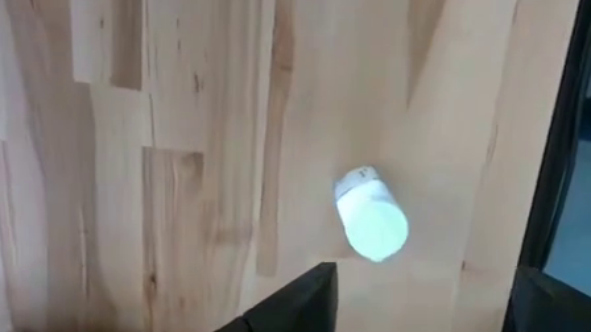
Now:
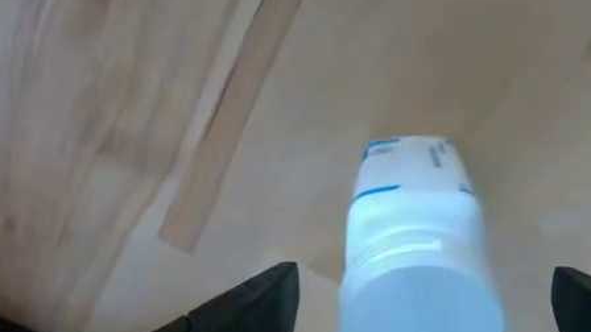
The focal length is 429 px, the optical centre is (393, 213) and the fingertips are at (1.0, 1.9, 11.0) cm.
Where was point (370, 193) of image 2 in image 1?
[342, 196]
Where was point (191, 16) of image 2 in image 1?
[238, 165]
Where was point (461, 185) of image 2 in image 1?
[374, 177]
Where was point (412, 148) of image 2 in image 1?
[352, 175]
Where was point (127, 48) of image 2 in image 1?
[214, 191]
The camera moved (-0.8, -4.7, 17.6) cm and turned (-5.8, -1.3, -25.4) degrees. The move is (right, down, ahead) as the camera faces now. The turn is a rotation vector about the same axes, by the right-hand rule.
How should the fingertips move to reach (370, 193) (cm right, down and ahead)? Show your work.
Same point in image 1: (342, 196)
Lens distortion: small
Without the rotation = (342, 196) rotated by (5.8, 1.3, 25.4) degrees = (373, 135)
Shift in y = 135 − 193 = -58 px
Pixels from centre = 135 − 213 = -78 px
Depth = (focal length × move down − pixels from centre × move ahead) / shift = (429 × (-4.7) − (-78) × 17.6) / (-58) = (-2016.3 − (-1372.8)) / (-58) = -643.5 / (-58) = 11.1 cm
Right of the camera = (x − centre x) × depth / focal length = (370 − 393) × 11.1 / 429 = -0.6 cm
Down from the camera = (y − centre y) × depth / focal length = (193 − 213) × 11.1 / 429 = -0.5 cm
From the fingertips = (right, down, depth) − fingertips = (-0.6, -0.5, 11.1) − (1.0, 1.9, 11.0) = (-1.6, -2.4, 0.1) cm
Is that point where the fingertips would close? no
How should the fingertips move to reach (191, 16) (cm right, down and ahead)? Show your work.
Same point in image 1: (238, 165)
Lens distortion: small
Without the rotation = (238, 165) rotated by (5.8, 1.3, 25.4) degrees = (291, 61)
Shift in x = 291 − 191 = 100 px
Pixels from centre = 291 − 393 = -102 px
Depth = (focal length × move right − pixels from centre × move ahead) / shift = (429 × (-0.8) − (-102) × 17.6) / 100 = (-343.2 − (-1795.2)) / 100 = 1452 / 100 = 14.5 cm
Right of the camera ≈ -7.0 cm
Down from the camera ≈ -6.8 cm
From the fingertips = (right, down, depth) − fingertips = (-7.0, -6.8, 14.5) − (1.0, 1.9, 11.0) = (-8.0, -8.7, 3.5) cm
Is that point where the fingertips would close? no
